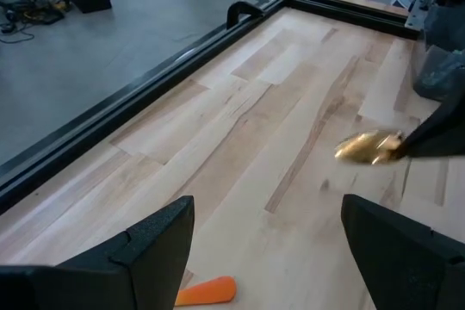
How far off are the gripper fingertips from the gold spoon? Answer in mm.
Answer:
~174 mm.
